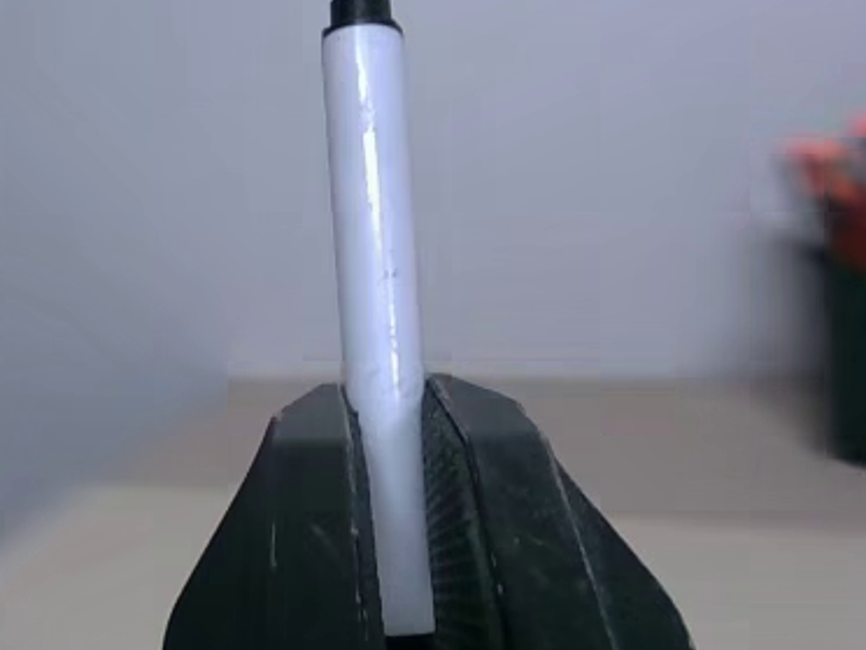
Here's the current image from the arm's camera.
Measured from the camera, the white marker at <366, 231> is 101 mm away.
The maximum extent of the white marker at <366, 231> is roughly 67 mm.
